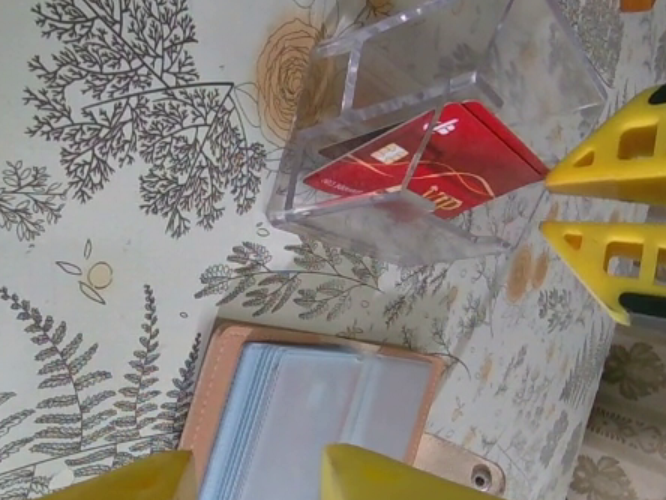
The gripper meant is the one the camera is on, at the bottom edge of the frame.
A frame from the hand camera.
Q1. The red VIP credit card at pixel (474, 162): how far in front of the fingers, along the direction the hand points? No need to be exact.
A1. 0.12 meters.

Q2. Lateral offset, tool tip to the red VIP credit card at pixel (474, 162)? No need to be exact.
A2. Right 0.08 meters.

